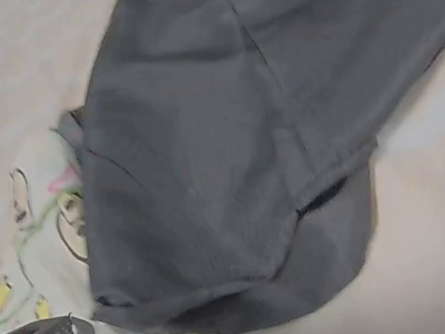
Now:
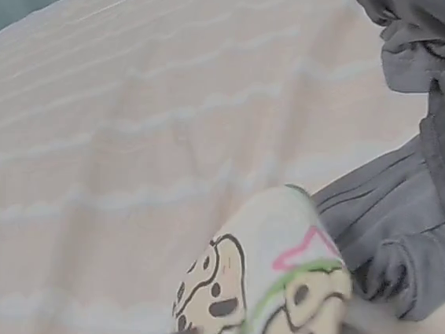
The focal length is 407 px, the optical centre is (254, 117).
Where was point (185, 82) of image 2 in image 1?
[45, 34]
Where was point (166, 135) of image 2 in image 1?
[33, 76]
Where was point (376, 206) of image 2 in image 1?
[136, 53]
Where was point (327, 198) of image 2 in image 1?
[113, 63]
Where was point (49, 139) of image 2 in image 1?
out of view
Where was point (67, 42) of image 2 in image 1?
out of view
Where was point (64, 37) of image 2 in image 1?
out of view
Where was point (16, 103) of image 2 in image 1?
out of view
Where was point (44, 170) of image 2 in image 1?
out of view
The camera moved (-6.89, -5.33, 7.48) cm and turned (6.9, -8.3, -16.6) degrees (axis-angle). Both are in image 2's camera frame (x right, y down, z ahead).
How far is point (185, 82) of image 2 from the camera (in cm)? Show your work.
Match in image 1: (45, 34)
Lens distortion: too large to triangulate
Depth by eye ≈ 32.6 cm
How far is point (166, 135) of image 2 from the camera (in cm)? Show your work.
Match in image 1: (33, 76)
Lens distortion: too large to triangulate
Depth by eye ≈ 27.6 cm
